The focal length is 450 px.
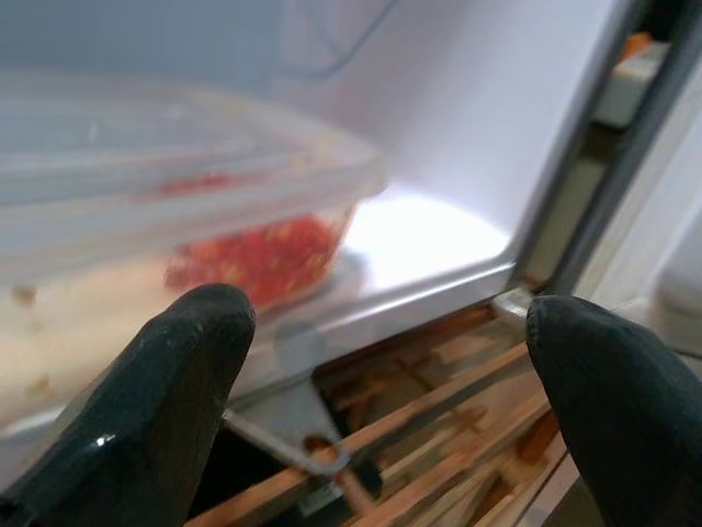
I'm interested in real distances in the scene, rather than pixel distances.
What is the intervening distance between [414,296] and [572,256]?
0.113 meters

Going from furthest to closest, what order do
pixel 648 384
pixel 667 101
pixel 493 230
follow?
pixel 493 230 → pixel 667 101 → pixel 648 384

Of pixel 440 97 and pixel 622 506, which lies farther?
pixel 440 97

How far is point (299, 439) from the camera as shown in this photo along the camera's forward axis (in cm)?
19.1

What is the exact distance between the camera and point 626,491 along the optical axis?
6.8 cm

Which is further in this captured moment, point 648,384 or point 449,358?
point 449,358

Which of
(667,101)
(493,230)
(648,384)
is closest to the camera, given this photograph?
(648,384)

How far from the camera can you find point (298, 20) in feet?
1.101

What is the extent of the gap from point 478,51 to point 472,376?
0.210 meters

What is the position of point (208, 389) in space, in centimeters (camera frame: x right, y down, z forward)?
(-2.5, 2.1, 7.6)

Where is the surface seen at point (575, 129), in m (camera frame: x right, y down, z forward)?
(0.132, -0.082, 0.264)

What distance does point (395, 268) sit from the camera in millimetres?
256

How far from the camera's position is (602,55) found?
0.244 metres

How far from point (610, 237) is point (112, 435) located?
281 mm

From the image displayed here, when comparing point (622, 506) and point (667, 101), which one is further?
point (667, 101)

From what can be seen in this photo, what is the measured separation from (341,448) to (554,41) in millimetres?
252

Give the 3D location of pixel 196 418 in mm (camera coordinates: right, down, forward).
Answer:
(-25, 25, 72)

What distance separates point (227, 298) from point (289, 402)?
12.0 centimetres

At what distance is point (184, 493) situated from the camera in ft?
0.233

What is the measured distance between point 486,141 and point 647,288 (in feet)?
0.443

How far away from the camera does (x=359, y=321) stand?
0.222 meters

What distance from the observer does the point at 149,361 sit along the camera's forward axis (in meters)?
0.064

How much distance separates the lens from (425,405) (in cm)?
22.5
